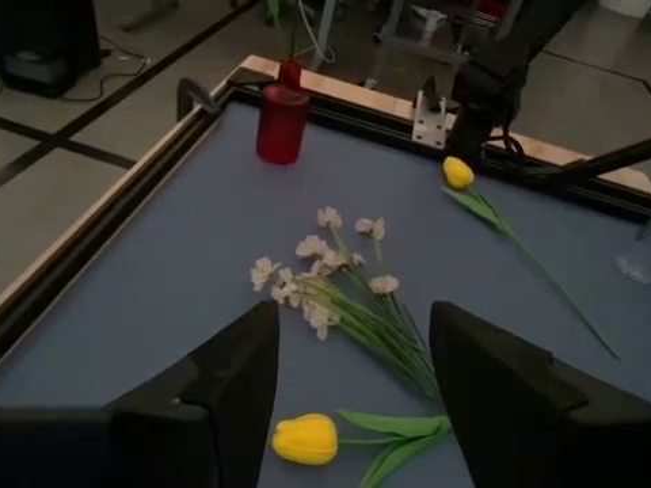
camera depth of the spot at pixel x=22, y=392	31.3 centimetres
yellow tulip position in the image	x=305, y=438
